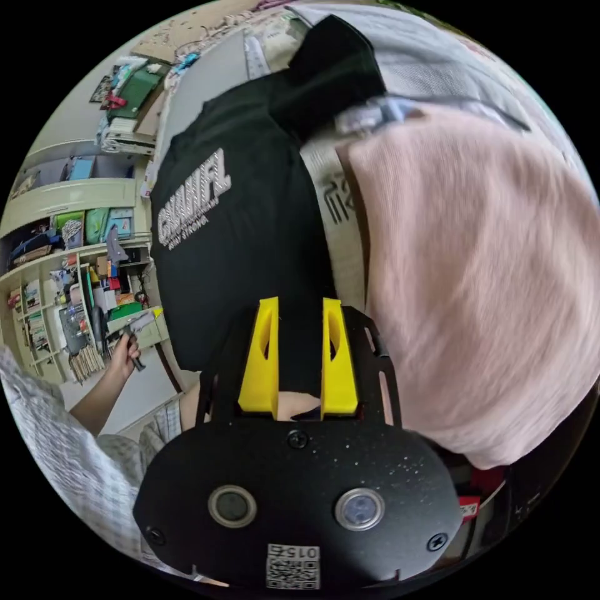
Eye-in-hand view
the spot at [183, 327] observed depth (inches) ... 16.0
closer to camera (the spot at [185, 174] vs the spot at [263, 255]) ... spot at [263, 255]
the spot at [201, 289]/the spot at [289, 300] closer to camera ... spot at [289, 300]
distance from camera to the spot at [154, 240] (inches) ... 16.2
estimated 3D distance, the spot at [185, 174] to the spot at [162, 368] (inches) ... 110.3
